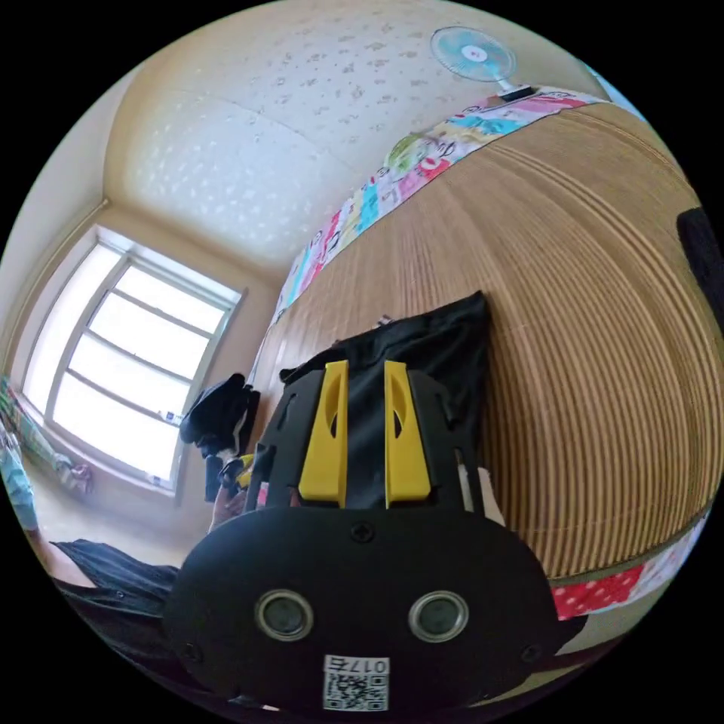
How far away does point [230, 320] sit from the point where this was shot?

155.6 centimeters.

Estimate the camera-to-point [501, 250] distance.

22.6 centimeters.

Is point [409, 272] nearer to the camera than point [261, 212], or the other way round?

Point [409, 272].

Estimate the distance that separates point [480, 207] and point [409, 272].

18.8 centimeters.

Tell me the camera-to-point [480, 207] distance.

27.9 centimeters.

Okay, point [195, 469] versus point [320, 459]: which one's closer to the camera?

Point [320, 459].

